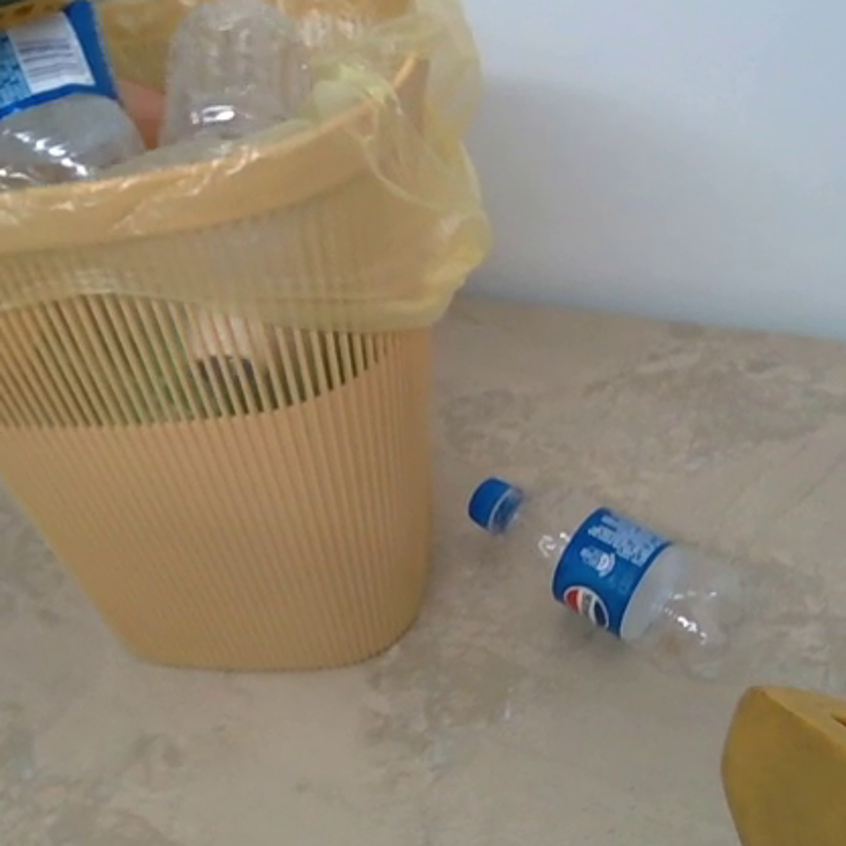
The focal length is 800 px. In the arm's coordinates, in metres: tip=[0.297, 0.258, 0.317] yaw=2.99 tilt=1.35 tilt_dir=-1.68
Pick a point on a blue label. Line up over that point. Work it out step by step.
Blue label: pixel (607, 556)
Going straight down, the gripper lands: below the image
Error right in the image ≈ 0.098 m
Error up in the image ≈ 0.223 m
Image right, in the arm's axes = (cos(yaw), sin(yaw)) = (cos(2.99), sin(2.99)) = (-0.989, 0.151)
Image up, in the arm's axes = (-sin(yaw), cos(yaw)) = (-0.151, -0.989)
Move = error right × image right + error up × image up = 0.098 × (-0.989, 0.151) + 0.223 × (-0.151, -0.989) = (-0.131, -0.206) m
Target = tip + move = (0.297, 0.258) + (-0.131, -0.206) = (0.166, 0.052) m
Length of the move = √((-0.131)² + (-0.206)²) = 0.244 m
Lined up already (within 0.02 m)? 0.244 ≥ 0.02, so no
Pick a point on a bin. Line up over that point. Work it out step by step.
Bin: pixel (234, 510)
Going straight down, the gripper lands: below the image
Error right in the image ≈ -0.072 m
Error up in the image ≈ 0.199 m
Image right, in the arm's axes = (cos(yaw), sin(yaw)) = (cos(2.99), sin(2.99)) = (-0.989, 0.151)
Image up, in the arm's axes = (-sin(yaw), cos(yaw)) = (-0.151, -0.989)
Move = error right × image right + error up × image up = -0.072 × (-0.989, 0.151) + 0.199 × (-0.151, -0.989) = (0.041, -0.208) m
Target = tip + move = (0.297, 0.258) + (0.041, -0.208) = (0.338, 0.050) m
Length of the move = √(0.041² + (-0.208)²) = 0.212 m
Lined up already (within 0.02 m)? 0.212 ≥ 0.02, so no
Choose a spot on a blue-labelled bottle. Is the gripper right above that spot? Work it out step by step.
Blue-labelled bottle: pixel (666, 597)
Going straight down, the gripper lands: below the image
Error right in the image ≈ 0.122 m
Error up in the image ≈ 0.203 m
Image right, in the arm's axes = (cos(yaw), sin(yaw)) = (cos(2.99), sin(2.99)) = (-0.989, 0.151)
Image up, in the arm's axes = (-sin(yaw), cos(yaw)) = (-0.151, -0.989)
Move = error right × image right + error up × image up = 0.122 × (-0.989, 0.151) + 0.203 × (-0.151, -0.989) = (-0.151, -0.182) m
Target = tip + move = (0.297, 0.258) + (-0.151, -0.182) = (0.146, 0.076) m
Length of the move = √((-0.151)² + (-0.182)²) = 0.236 m
Lined up (within 0.02 m)? 0.236 ≥ 0.02, so no
